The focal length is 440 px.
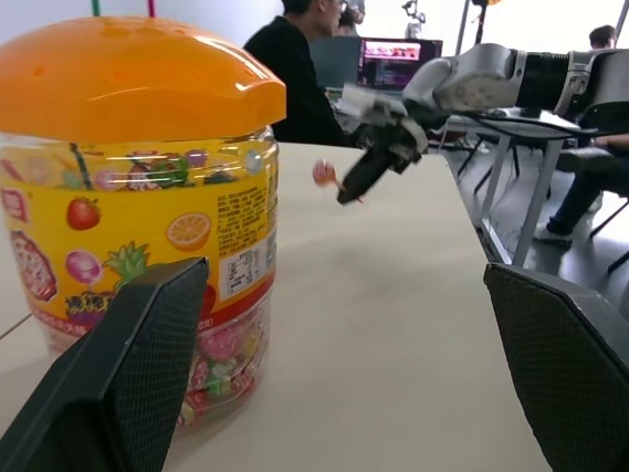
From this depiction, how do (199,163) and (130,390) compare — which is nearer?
(130,390)

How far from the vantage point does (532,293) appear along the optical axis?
0.081m

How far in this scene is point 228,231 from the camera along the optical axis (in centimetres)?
18.1

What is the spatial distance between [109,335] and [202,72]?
12.0 cm

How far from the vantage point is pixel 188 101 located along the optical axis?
0.508ft

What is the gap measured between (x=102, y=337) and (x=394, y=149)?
39.5 cm

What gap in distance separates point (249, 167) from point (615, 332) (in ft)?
0.476

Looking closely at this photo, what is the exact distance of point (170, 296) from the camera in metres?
0.077

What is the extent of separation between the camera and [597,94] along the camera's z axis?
384 millimetres

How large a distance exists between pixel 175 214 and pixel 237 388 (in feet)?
0.387

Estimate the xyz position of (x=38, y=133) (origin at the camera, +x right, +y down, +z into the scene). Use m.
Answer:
(-0.091, -0.034, 0.144)

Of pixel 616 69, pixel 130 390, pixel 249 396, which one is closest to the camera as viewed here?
pixel 130 390

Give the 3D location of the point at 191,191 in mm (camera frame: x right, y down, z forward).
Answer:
(-46, -16, 165)

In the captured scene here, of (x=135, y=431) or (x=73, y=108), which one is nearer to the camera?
(x=135, y=431)

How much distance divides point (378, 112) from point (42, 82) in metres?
0.324

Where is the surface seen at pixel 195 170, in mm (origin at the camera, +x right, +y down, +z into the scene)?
(-45, -25, 167)

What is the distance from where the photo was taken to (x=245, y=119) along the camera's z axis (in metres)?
0.173

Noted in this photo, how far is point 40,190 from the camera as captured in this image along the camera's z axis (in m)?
0.153

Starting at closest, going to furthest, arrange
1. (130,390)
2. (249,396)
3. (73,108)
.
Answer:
(130,390) → (73,108) → (249,396)

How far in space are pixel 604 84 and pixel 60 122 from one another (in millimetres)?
419

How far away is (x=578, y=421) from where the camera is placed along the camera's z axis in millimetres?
66

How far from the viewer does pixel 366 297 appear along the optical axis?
1.250ft

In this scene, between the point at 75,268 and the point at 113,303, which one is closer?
the point at 113,303
